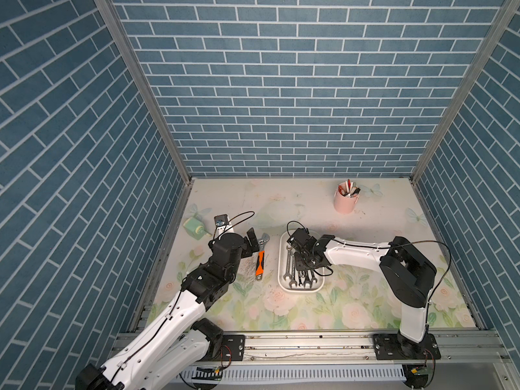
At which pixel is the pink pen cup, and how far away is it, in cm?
(344, 203), 103.6 cm
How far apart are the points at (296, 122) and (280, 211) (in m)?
0.400
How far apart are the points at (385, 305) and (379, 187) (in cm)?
57.8
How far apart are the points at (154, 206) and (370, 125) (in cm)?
97.5
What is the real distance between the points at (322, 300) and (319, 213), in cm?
38.3
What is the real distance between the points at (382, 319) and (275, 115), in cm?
86.6
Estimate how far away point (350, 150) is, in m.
1.132
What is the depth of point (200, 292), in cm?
52.2
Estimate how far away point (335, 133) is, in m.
1.070
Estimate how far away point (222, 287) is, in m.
0.549
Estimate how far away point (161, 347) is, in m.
0.449
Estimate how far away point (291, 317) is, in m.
0.814
